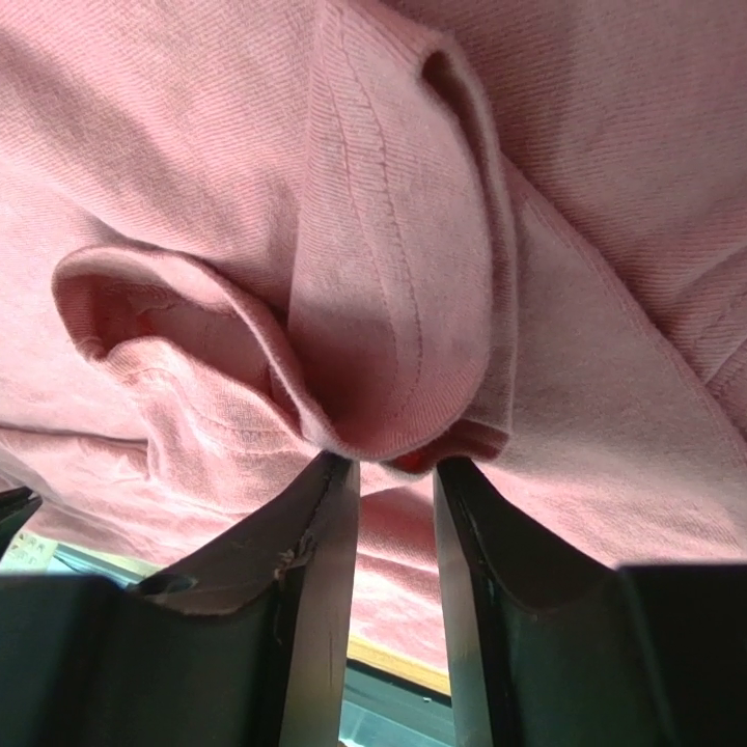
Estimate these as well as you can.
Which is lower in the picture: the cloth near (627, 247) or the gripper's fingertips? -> the gripper's fingertips
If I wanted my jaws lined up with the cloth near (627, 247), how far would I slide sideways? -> 3.3 centimetres to the right
